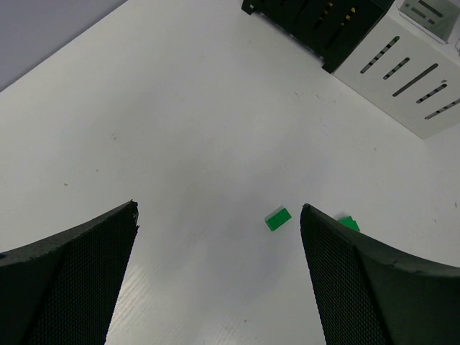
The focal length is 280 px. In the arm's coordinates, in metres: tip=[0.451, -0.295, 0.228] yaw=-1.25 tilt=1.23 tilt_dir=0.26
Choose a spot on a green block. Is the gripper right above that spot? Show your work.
Green block: pixel (280, 215)
Going straight down, the gripper lands at: (194, 245)
Error right in the image: about 0.111 m
Error up in the image: about 0.041 m
Image right, in the arm's axes = (cos(yaw), sin(yaw)) = (cos(-1.25), sin(-1.25)) = (0.315, -0.949)
Image up, in the arm's axes = (-sin(yaw), cos(yaw)) = (0.949, 0.315)
Move = error right * image right + error up * image up = 0.111 * (0.315, -0.949) + 0.041 * (0.949, 0.315) = (0.074, -0.092) m
Target = tip + move = (0.451, -0.295) + (0.074, -0.092) = (0.525, -0.387) m
Distance to move = sqrt(0.074^2 + (-0.092)^2) = 0.118 m
Lined up (within 0.02 m)? 0.118 >= 0.02, so no
